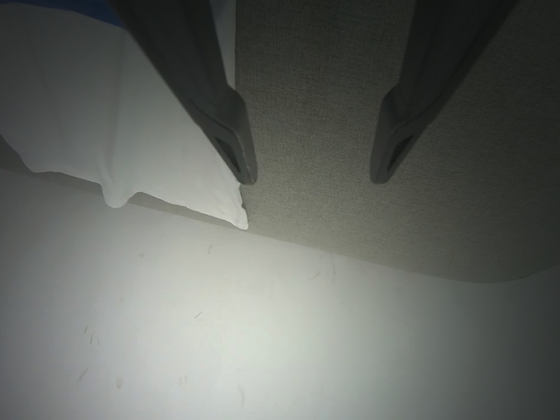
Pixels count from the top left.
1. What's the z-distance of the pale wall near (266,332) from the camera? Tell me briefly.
Roughly 21.2 inches from the viewpoint.
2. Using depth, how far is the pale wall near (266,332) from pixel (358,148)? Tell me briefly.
Roughly 16.3 inches in a straight line.
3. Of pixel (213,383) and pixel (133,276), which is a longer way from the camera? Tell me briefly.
Pixel (133,276) is further away.
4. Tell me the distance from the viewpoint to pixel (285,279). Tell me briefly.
The depth is 23.7 inches.
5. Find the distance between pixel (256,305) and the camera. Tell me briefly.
Roughly 22.4 inches.
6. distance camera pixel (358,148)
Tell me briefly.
It's roughly 10.1 inches from the lens.
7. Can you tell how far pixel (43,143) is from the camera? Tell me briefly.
13.5 inches from the camera.
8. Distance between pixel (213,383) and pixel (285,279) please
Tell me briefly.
Roughly 9.0 inches in a straight line.
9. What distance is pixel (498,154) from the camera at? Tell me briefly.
Close to 9.0 inches.
